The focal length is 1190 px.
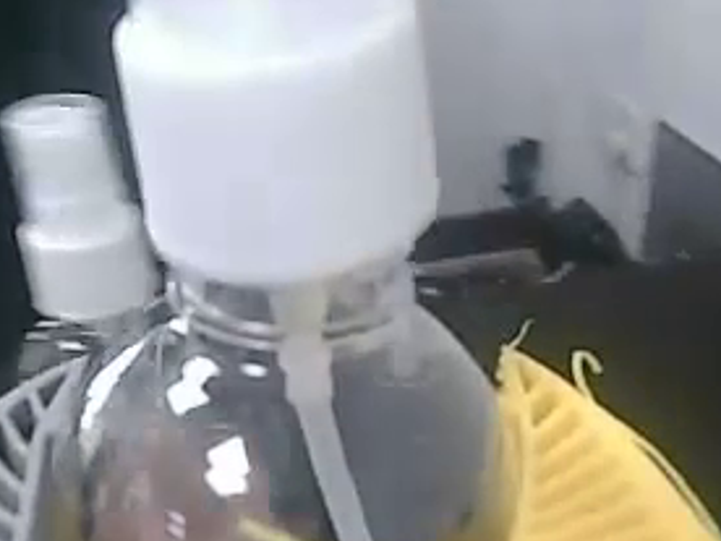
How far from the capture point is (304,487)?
10.4 centimetres

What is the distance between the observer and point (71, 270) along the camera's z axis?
22.5 cm

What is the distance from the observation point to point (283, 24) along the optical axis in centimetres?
8.9

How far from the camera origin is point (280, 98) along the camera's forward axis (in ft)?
0.296

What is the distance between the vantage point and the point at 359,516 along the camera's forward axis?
0.105 metres

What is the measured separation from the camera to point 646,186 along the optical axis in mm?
1697
